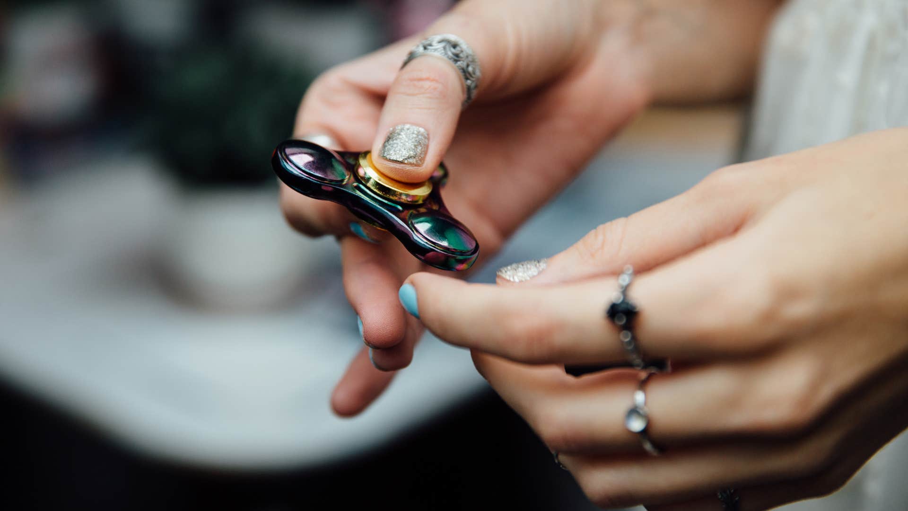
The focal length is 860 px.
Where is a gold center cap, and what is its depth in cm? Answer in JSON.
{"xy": [390, 184], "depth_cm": 20.4}
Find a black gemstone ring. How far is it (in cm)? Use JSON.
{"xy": [625, 318], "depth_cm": 15.5}
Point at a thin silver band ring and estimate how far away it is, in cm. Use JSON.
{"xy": [641, 418], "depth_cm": 16.2}
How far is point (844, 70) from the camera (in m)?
0.252
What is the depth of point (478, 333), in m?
0.165
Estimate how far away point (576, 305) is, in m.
0.158
